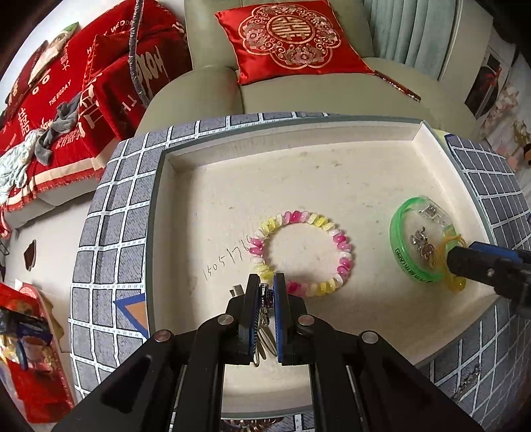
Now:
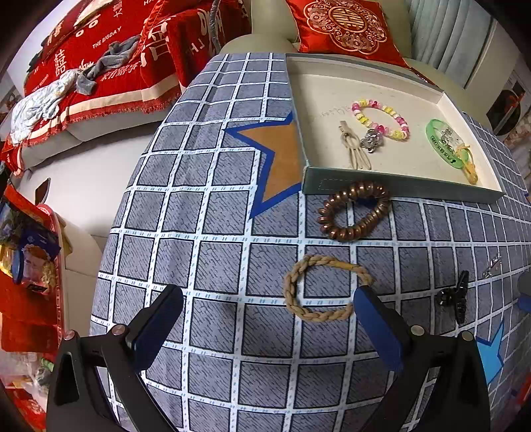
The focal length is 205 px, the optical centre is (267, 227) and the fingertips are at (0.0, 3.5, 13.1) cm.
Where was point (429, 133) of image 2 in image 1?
[394, 240]
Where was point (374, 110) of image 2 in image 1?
[295, 228]
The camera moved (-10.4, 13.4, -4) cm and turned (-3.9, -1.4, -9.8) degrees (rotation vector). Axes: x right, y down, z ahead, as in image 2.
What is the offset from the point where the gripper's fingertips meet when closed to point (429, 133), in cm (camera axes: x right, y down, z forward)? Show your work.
Same point in image 1: (394, 240)
Lens distortion: too large to triangulate
Depth by eye ≈ 17.8 cm
Right of the camera ≈ 20.4 cm
Down from the camera ≈ -11.8 cm
From the fingertips = (right, down, depth) - fingertips = (20.4, -11.8, 17.8) - (0.0, 3.5, 13.1) = (20.4, -15.3, 4.7) cm
Between the fingers? no
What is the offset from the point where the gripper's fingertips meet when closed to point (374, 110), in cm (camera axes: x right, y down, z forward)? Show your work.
Same point in image 1: (295, 228)
Lens distortion: too large to triangulate
Depth by eye ≈ 19.5 cm
Right of the camera ≈ 12.9 cm
Down from the camera ≈ -14.2 cm
From the fingertips = (right, down, depth) - fingertips = (12.9, -14.2, 19.5) - (0.0, 3.5, 13.1) = (12.9, -17.7, 6.4) cm
Between the fingers? no
